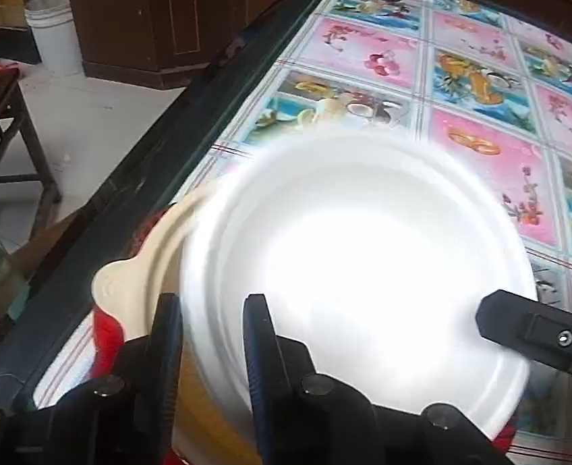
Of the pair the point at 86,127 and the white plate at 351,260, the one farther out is the point at 86,127.
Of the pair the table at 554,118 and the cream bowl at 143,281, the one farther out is the table.
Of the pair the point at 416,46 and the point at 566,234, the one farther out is the point at 416,46.
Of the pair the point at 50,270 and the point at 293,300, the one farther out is the point at 50,270.
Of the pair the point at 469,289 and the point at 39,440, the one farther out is the point at 469,289.
